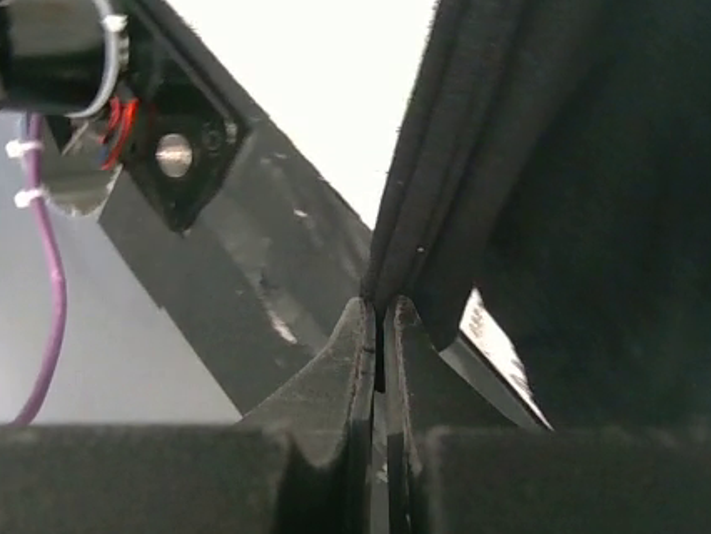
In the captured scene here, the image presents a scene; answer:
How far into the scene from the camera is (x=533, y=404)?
0.23 meters

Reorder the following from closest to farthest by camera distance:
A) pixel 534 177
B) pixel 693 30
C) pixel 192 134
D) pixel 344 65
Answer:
pixel 693 30, pixel 534 177, pixel 344 65, pixel 192 134

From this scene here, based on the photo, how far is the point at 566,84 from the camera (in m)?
0.18

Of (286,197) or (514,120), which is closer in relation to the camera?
(514,120)

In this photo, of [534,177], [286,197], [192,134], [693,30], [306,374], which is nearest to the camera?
[306,374]

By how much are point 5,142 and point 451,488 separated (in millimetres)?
439

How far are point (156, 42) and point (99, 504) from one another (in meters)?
0.30

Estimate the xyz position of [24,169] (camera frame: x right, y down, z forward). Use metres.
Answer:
(-0.197, -0.058, 0.395)

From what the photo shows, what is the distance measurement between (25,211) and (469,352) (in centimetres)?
29.9

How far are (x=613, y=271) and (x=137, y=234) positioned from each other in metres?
0.24

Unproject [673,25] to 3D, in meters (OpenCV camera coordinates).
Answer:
(0.086, -0.065, 0.169)

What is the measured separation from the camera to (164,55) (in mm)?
301

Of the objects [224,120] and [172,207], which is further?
[172,207]

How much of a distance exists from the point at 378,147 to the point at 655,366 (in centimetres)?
12.2

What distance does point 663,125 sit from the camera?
178 mm

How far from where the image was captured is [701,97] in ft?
0.56

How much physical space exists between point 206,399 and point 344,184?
14.1 centimetres

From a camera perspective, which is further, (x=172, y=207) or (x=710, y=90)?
(x=172, y=207)

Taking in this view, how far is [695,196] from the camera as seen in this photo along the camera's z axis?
17.7 centimetres

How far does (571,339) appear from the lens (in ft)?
0.69

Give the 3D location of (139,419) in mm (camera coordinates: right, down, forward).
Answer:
(-118, 83, 370)

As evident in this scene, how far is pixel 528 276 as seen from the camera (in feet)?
0.70

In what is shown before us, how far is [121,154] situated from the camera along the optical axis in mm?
333
